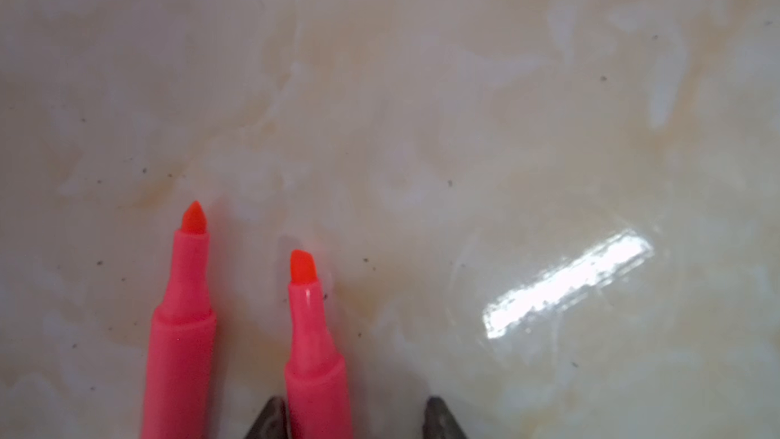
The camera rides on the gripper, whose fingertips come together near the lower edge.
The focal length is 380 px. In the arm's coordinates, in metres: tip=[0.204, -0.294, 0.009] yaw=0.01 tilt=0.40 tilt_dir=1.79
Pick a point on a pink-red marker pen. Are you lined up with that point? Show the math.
Pink-red marker pen: at (316, 374)
Going straight down, the gripper lands at: (349, 422)
Offset right in the picture ≈ -0.008 m
Offset up in the picture ≈ 0.013 m
Picture right, in the arm's axes = (cos(yaw), sin(yaw)) = (cos(0.01), sin(0.01)) = (1.000, 0.010)
Picture up, in the arm's axes = (-sin(yaw), cos(yaw)) = (-0.010, 1.000)
Move = offset right × picture right + offset up × picture up = -0.008 × (1.000, 0.010) + 0.013 × (-0.010, 1.000) = (-0.008, 0.013) m
Target = tip + move = (0.204, -0.294) + (-0.008, 0.013) = (0.196, -0.281) m
Distance to move = √((-0.008)² + 0.013²) = 0.015 m
Lined up (within 0.02 m)? 0.015 < 0.02, so yes
